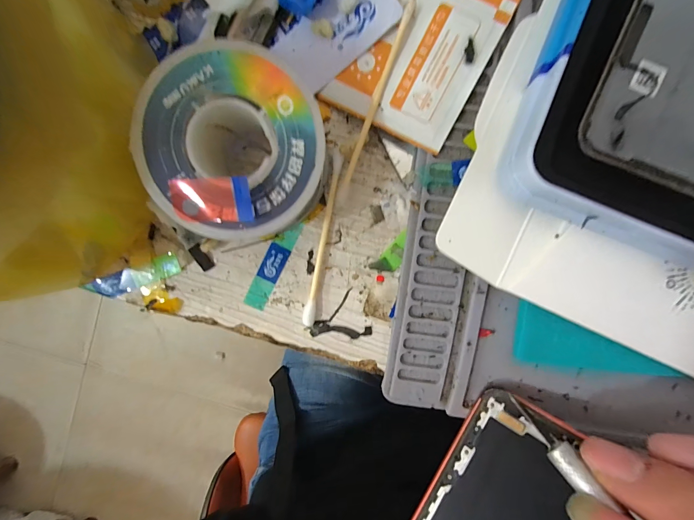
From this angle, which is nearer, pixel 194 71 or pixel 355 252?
pixel 194 71

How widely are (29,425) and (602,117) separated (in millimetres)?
1450

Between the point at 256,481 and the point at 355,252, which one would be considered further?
the point at 256,481

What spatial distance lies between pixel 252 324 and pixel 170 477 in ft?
3.535

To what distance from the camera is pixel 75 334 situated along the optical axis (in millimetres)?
900

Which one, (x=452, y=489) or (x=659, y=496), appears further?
(x=452, y=489)

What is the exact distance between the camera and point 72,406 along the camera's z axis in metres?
0.904

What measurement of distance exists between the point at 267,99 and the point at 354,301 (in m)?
0.076

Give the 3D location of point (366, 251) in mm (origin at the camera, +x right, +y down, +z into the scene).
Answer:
(8, -3, 126)

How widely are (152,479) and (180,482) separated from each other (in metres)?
0.076

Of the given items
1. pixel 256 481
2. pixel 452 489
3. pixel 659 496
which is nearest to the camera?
pixel 659 496

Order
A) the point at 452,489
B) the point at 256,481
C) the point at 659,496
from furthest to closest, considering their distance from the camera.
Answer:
the point at 256,481 > the point at 452,489 > the point at 659,496

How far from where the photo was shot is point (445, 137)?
0.373ft

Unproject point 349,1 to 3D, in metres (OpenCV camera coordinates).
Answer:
(0.001, -0.087, 0.109)

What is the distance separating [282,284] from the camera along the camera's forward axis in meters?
0.126

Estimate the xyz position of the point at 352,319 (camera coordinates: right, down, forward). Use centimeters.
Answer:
(0.2, 2.4, 12.7)

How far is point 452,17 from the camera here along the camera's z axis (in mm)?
110

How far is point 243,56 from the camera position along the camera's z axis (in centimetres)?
8.8

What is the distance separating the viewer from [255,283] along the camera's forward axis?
12.6 cm

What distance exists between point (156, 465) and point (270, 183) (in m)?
1.120

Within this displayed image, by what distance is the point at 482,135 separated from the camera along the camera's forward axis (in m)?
0.103

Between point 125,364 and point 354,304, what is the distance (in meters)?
1.060

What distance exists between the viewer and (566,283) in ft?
0.360
